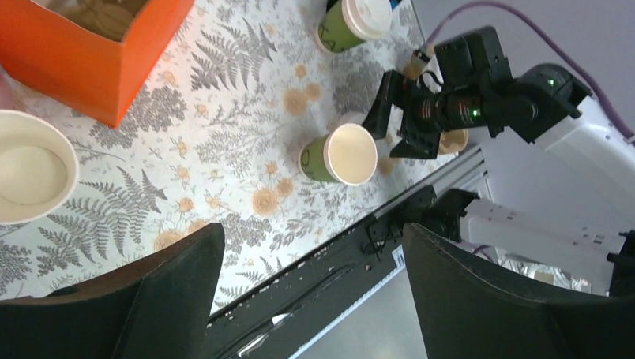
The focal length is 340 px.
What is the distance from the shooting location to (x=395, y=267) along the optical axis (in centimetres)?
66.0

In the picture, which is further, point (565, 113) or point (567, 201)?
point (567, 201)

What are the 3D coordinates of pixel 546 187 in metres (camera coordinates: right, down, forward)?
(0.516, 0.018, 0.755)

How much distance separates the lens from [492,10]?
69.1cm

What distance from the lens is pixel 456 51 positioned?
40.7cm

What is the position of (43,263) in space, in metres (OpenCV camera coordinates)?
(-0.307, 0.094, 0.378)

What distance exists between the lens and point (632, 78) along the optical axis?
573 mm

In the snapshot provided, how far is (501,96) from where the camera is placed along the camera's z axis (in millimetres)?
389

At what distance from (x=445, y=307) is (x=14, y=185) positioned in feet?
1.376

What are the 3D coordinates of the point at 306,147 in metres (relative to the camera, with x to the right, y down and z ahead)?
(-0.018, -0.050, 0.538)

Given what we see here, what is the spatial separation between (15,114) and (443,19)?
79.4cm

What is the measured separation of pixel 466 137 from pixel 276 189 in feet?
1.370

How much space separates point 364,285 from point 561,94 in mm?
422

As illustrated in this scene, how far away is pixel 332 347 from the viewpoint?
0.573 metres

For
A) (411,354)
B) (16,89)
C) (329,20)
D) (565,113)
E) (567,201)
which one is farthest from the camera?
(567,201)

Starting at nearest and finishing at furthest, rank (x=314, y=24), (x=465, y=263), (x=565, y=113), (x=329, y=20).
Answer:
(x=465, y=263), (x=565, y=113), (x=329, y=20), (x=314, y=24)

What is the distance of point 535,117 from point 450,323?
1.156 ft

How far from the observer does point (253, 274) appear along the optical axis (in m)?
0.509

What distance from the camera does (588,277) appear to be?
41.7 cm

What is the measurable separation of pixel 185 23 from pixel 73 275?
35.6 centimetres

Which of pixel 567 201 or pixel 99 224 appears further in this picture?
pixel 567 201

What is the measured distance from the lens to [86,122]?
40.7 centimetres

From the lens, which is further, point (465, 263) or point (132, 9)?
point (132, 9)
